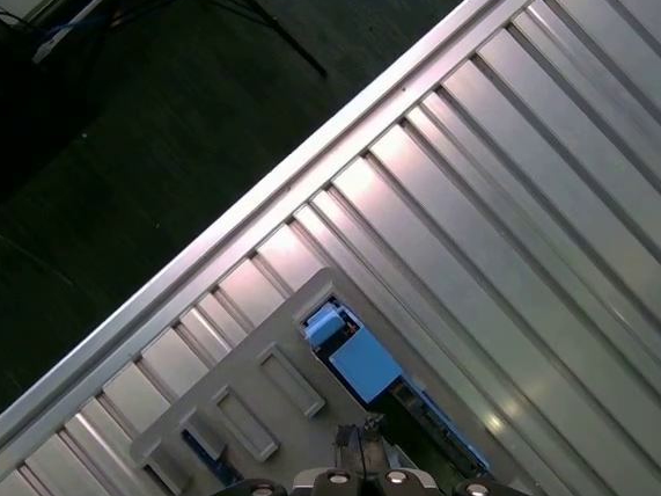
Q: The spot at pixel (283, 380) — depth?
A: It's 13.2in away.
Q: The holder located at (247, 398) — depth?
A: It's 13.3in away.
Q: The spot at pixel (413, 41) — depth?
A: It's 47.0in away.
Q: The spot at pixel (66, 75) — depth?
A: It's 45.5in away.
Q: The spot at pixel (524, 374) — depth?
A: It's 13.9in away.
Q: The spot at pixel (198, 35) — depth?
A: It's 47.0in away.
